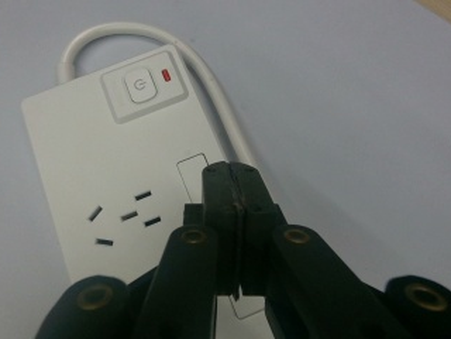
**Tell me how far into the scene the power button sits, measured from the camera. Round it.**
15 cm

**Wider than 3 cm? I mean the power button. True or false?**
False

